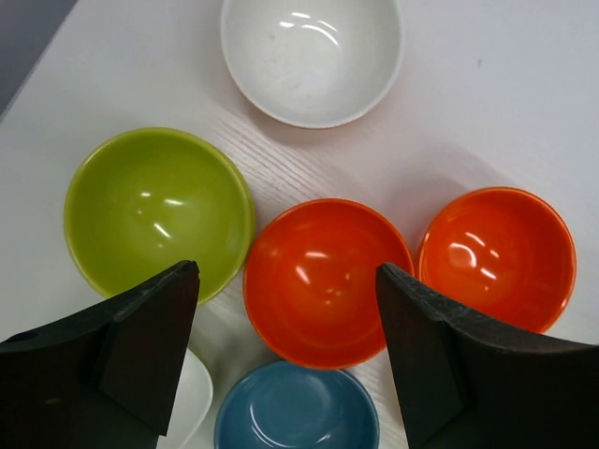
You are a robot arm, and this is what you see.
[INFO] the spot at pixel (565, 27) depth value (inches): 11.5
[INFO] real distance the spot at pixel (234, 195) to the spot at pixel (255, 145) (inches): 2.9
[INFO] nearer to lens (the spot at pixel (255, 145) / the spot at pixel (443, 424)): spot at pixel (443, 424)
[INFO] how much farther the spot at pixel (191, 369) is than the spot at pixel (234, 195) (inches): 1.6
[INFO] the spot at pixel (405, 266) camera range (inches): 9.5
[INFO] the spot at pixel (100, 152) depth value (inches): 8.4
